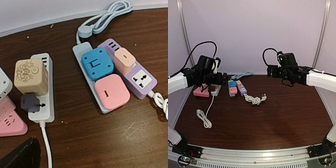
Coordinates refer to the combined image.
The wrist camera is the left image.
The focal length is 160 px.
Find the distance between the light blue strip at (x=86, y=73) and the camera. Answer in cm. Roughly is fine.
34
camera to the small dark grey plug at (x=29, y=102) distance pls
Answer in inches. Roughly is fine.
11
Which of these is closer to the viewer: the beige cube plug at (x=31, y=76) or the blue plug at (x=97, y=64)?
beige cube plug
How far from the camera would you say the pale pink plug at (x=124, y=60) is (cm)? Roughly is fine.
31
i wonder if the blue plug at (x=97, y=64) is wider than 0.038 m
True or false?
True
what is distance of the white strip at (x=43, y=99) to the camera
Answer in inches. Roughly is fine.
12
